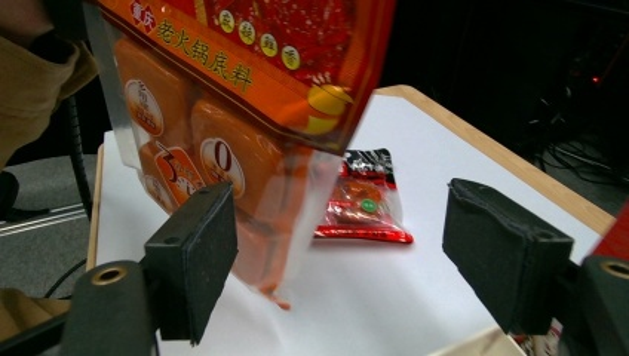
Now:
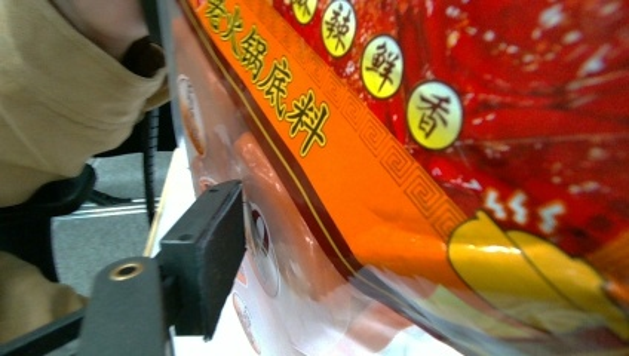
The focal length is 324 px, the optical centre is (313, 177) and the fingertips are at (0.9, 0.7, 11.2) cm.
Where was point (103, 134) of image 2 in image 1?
[24, 123]
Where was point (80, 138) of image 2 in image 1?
[3, 131]
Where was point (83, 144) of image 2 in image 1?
[6, 137]
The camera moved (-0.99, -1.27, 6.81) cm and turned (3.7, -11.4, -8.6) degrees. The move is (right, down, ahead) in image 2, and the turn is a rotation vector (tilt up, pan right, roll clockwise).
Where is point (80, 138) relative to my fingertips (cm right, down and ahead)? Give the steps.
In image 1: (3, 131)
Lens distortion: small
Without the rotation = (3, 131) rotated by (-3.7, 11.4, 8.6) degrees = (117, 123)
Shift in x = 117 - 80 = 37 px
Pixels from centre = 117 - 313 = -196 px
Depth = (focal length * move right - pixels from centre * move ahead) / shift = (324 * (-0.99) - (-196) * 6.81) / 37 = (-320.76 - (-1334.76)) / 37 = 1014 / 37 = 27.4 cm
Right of the camera ~ -20.0 cm
Down from the camera ~ -3.3 cm
From the fingertips = (right, down, depth) - fingertips = (-20.0, -3.3, 27.4) - (0.9, 0.7, 11.2) = (-20.9, -4.0, 16.2) cm
Between the fingers? no
